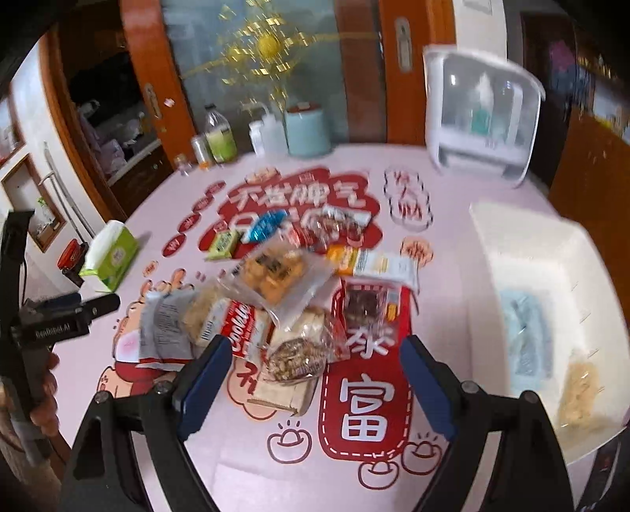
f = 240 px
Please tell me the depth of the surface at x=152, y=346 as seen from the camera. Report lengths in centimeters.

The surface at x=152, y=346 sits 25 centimeters from the camera.

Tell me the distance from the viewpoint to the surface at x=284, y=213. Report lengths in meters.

The surface at x=284, y=213 lies at roughly 0.40 meters from the camera.

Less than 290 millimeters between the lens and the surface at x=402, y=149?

no

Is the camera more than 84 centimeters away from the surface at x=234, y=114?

no

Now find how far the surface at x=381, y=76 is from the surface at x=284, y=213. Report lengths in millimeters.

In the real scene, the surface at x=284, y=213 and the surface at x=381, y=76 are separated by 473 millimeters, point to point.

